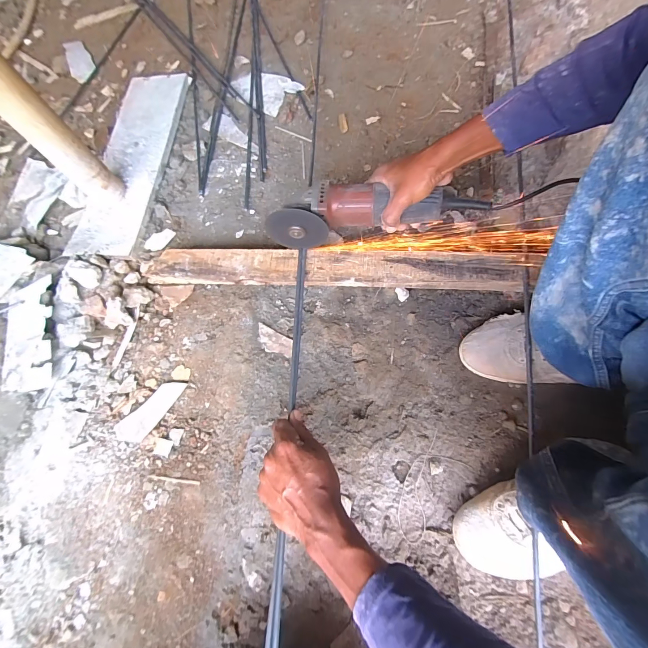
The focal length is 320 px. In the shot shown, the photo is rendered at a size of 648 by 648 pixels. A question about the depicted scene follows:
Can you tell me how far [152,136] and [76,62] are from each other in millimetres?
376

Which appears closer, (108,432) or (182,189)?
(108,432)

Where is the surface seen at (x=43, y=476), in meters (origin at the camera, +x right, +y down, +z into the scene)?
(-0.443, 0.241, 0.507)

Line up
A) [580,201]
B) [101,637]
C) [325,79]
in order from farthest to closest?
[325,79] → [101,637] → [580,201]

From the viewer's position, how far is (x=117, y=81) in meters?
0.85

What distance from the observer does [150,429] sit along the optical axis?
0.53 meters

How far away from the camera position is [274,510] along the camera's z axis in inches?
14.65

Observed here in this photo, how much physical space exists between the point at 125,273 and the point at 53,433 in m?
0.31

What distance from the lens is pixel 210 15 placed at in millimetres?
907

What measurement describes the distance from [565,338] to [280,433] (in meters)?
0.38

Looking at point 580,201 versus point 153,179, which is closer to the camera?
point 580,201

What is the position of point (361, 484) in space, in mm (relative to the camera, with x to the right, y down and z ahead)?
(58, 248, 496)

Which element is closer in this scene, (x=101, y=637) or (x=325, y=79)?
(x=101, y=637)

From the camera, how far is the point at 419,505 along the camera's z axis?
49.6 cm

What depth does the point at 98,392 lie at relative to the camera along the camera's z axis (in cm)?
54.8

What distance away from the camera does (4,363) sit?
56.7 centimetres

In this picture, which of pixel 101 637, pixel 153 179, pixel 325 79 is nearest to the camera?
pixel 101 637

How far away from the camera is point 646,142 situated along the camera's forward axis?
0.19 m

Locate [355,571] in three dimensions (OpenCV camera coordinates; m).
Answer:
(0.029, 0.229, 0.297)

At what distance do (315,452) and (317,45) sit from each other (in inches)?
38.96

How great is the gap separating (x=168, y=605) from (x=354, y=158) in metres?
0.85

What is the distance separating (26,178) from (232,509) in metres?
0.87

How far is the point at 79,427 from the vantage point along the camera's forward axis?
52.8 cm
